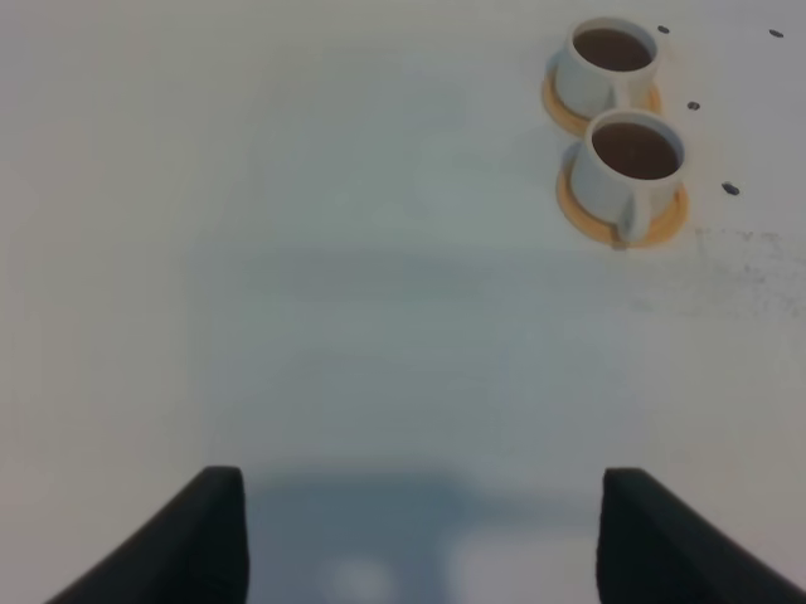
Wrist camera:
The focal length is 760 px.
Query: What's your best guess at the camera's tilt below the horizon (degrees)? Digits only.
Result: 58
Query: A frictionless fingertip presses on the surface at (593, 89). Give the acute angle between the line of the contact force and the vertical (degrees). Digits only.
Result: 87
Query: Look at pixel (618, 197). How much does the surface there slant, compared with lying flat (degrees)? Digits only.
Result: 89
